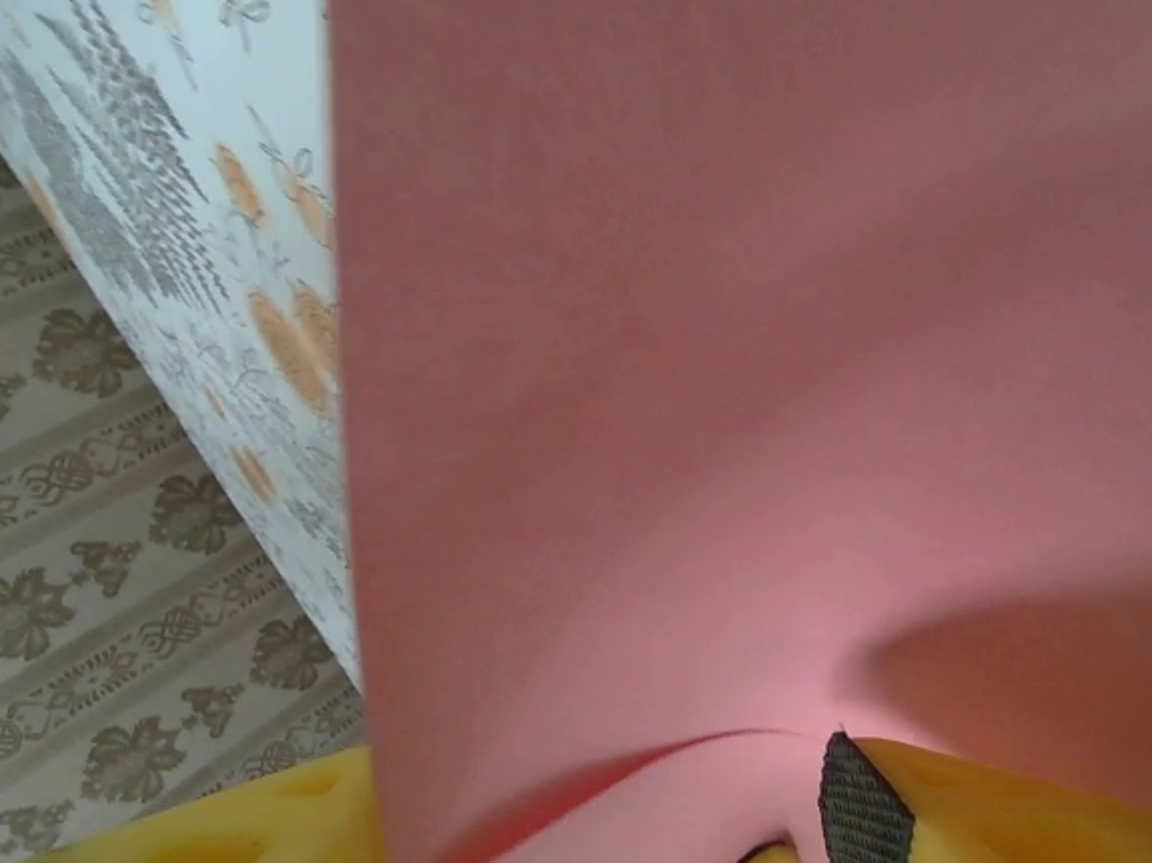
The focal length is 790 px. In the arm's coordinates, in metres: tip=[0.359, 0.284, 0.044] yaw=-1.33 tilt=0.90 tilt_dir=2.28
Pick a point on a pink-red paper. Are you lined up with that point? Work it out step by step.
Pink-red paper: pixel (798, 337)
Going straight down, the gripper lands at: (790, 623)
Error right in the picture ≈ 0.000 m
Error up in the picture ≈ 0.053 m
Picture right, in the arm's axes = (cos(yaw), sin(yaw)) = (cos(-1.33), sin(-1.33)) = (0.238, -0.971)
Picture up, in the arm's axes = (-sin(yaw), cos(yaw)) = (0.971, 0.238)
Move = error right × picture right + error up × picture up = 0.000 × (0.238, -0.971) + 0.053 × (0.971, 0.238) = (0.051, 0.013) m
Target = tip + move = (0.359, 0.284) + (0.051, 0.013) = (0.410, 0.297) m
Length of the move = √(0.051² + 0.013²) = 0.053 m
Lined up (within 0.02 m)? 0.053 ≥ 0.02, so no
